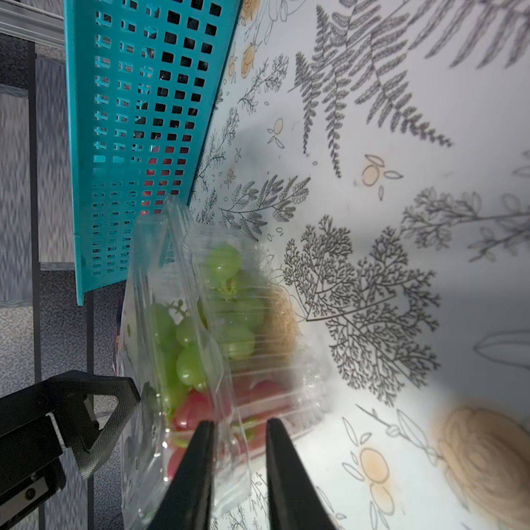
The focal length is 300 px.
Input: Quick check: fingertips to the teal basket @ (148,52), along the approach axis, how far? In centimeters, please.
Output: about 17.4 centimeters
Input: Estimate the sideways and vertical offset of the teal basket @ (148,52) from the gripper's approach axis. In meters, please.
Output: left by 0.060 meters, up by 0.119 meters
